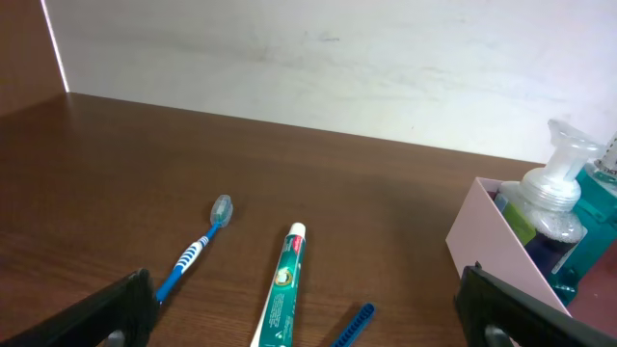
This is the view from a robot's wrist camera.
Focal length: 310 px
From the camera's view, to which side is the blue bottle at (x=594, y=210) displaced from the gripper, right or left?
right
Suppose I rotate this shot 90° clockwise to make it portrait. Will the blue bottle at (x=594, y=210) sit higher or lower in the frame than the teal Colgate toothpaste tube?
lower
